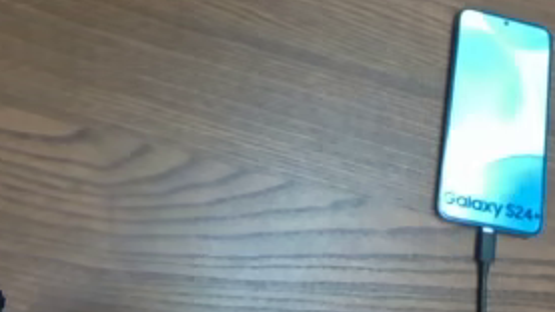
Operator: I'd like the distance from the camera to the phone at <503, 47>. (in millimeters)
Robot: roughly 474mm
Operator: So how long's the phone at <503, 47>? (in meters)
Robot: roughly 0.153m
